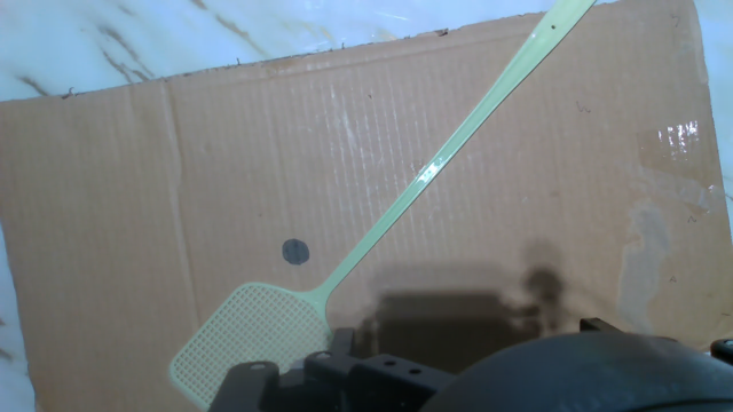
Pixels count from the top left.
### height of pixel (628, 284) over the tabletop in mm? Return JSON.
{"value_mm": 0}

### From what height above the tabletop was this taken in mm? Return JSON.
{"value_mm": 423}

